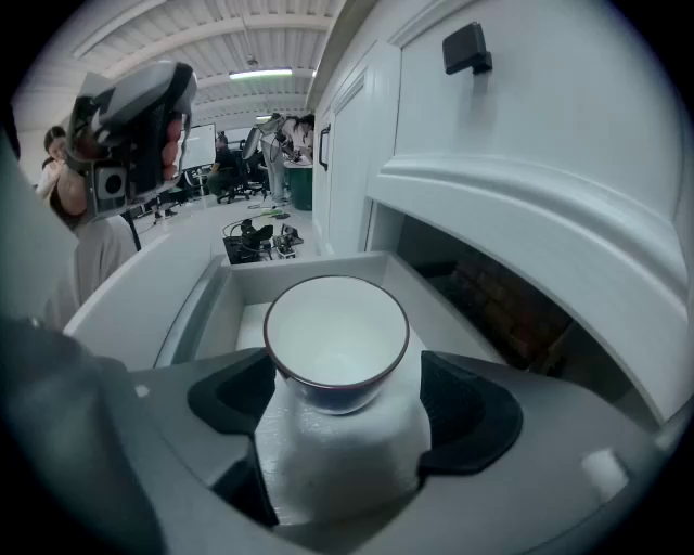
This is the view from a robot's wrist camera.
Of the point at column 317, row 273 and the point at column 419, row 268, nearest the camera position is the point at column 317, row 273.
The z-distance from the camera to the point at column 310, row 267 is 21.0 cm.
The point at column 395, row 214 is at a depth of 23.7 cm.
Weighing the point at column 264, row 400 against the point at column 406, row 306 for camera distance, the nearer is the point at column 264, row 400.
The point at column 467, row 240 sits 7.6 cm from the camera.
